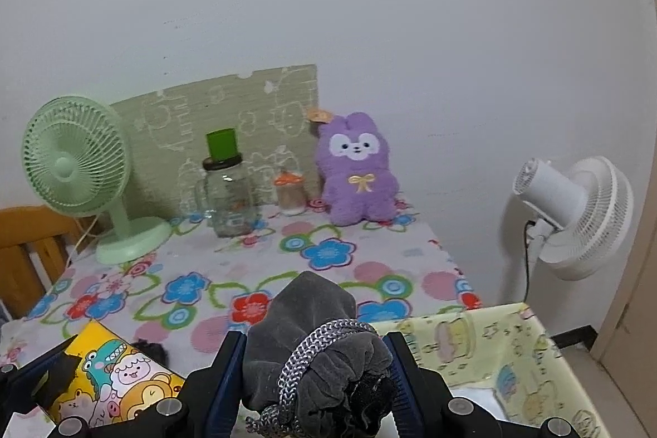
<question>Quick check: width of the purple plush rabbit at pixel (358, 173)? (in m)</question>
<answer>0.133 m or so.</answer>
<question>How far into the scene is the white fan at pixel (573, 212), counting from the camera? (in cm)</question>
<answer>Roughly 55.3 cm.</answer>
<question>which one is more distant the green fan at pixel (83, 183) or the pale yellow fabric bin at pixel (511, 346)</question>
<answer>The green fan is the farther one.</answer>
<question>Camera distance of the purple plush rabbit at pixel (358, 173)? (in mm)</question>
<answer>Around 577 mm.</answer>
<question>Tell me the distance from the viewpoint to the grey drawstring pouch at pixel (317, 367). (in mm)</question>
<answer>90 mm from the camera.</answer>
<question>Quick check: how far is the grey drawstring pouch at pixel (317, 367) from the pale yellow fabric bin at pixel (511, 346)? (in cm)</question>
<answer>That's roughly 22.3 cm.</answer>
